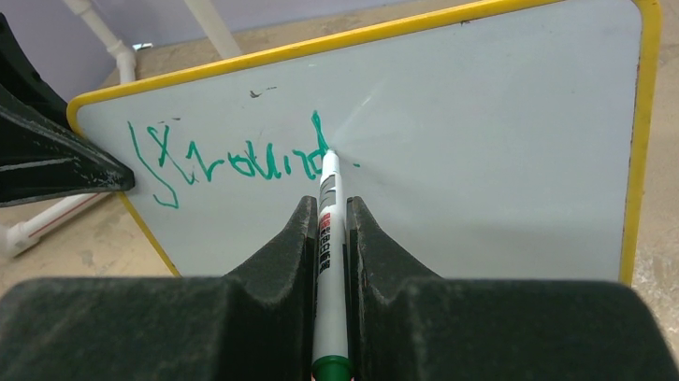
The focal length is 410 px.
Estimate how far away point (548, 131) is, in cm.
17.1
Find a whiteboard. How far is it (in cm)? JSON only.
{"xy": [477, 103], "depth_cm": 17.4}
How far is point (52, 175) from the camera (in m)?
0.239
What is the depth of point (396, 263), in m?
0.097
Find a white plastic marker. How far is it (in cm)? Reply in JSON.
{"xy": [331, 348], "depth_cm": 8.4}
